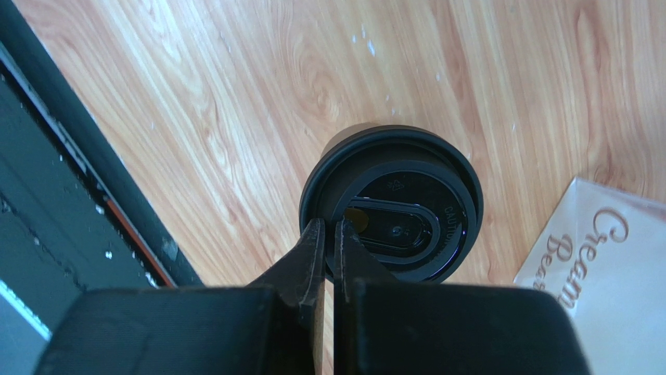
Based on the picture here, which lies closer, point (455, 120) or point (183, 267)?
point (455, 120)

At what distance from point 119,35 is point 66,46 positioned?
0.128ft

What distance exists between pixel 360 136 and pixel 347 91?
0.11 metres

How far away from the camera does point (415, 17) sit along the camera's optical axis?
0.762 feet

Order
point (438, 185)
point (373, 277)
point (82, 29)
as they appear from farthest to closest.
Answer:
point (82, 29), point (438, 185), point (373, 277)

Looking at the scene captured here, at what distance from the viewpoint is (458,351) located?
0.100 ft

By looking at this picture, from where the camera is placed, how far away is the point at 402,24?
0.23m

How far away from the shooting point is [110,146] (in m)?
0.26

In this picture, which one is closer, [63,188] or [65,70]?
[65,70]

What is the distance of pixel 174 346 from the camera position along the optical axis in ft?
0.10

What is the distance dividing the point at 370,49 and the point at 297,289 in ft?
0.68

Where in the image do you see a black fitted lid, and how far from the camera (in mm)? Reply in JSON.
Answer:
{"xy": [391, 199], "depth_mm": 148}

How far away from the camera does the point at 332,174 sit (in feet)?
0.49

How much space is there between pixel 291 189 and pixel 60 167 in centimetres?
18.4

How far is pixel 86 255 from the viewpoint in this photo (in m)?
0.29

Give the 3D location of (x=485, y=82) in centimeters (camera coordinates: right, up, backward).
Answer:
(11.8, 7.8, -25.0)

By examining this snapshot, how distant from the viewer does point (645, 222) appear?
0.710ft

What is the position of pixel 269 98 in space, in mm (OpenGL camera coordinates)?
(-44, 66, -250)
